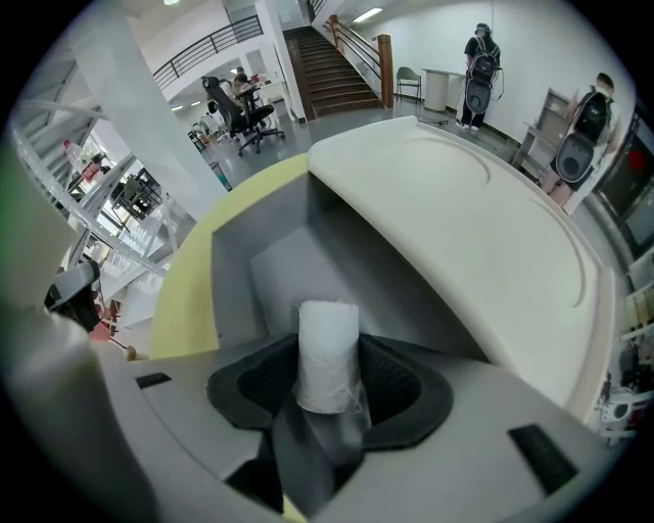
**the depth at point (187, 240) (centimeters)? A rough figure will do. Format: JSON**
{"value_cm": 24}

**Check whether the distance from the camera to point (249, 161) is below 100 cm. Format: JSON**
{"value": false}

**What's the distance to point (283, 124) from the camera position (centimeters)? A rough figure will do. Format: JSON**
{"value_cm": 214}

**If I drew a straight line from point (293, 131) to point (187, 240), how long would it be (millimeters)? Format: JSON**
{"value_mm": 2397}

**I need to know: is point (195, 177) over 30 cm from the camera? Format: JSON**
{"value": true}

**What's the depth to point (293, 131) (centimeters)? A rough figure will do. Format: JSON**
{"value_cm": 179}

